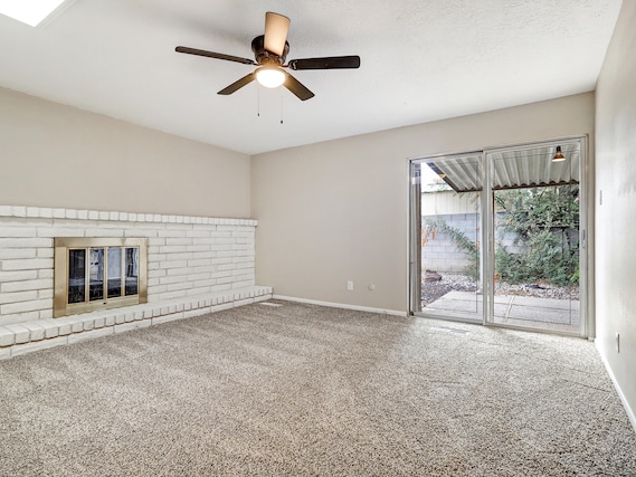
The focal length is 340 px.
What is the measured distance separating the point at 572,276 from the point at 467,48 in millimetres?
2567

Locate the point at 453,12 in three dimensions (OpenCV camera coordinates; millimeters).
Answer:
(868, -1449, 2192)

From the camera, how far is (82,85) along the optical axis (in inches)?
124

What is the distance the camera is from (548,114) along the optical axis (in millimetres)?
3568

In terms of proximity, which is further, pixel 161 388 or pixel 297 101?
pixel 297 101

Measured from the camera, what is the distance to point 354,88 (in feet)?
10.8

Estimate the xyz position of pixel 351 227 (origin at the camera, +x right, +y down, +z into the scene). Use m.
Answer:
(0.47, -0.16, 4.81)

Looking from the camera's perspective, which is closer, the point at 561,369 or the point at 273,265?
the point at 561,369

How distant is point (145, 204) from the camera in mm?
4349

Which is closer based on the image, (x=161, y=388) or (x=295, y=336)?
(x=161, y=388)

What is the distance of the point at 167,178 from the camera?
4.59 meters

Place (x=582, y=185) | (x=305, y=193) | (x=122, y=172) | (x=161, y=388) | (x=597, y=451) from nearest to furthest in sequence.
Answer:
(x=597, y=451), (x=161, y=388), (x=582, y=185), (x=122, y=172), (x=305, y=193)

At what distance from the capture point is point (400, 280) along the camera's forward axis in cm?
443

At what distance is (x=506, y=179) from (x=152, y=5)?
374 centimetres

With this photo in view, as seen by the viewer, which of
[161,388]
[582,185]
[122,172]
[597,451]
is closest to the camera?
[597,451]

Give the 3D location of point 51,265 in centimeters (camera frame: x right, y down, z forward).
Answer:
(-273, 28, 345)

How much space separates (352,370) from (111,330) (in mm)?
2656

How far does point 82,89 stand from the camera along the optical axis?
10.7 ft

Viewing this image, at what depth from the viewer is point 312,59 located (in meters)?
2.26

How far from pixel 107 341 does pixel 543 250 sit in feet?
15.2

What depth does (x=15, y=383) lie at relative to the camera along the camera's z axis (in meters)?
2.38

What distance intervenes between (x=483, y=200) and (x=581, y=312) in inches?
58.9

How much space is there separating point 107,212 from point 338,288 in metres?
3.07
